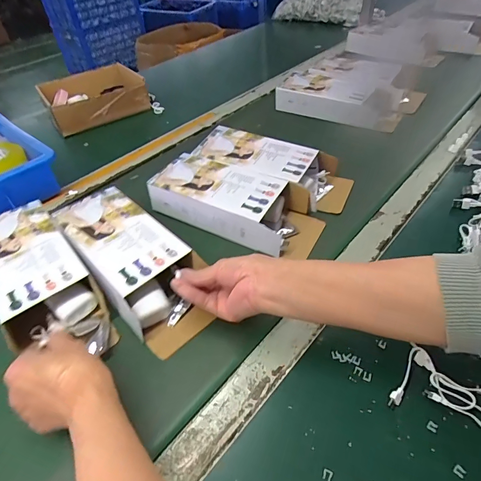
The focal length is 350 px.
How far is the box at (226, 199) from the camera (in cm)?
52.1
